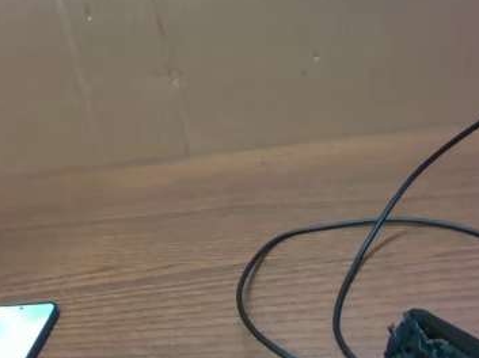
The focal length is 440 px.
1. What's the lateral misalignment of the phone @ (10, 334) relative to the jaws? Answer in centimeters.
15.4 centimeters to the left or so.
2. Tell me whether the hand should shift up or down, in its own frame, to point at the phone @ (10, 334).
Move down.
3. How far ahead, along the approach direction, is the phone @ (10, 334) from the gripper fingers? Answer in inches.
Still 8.4 inches.
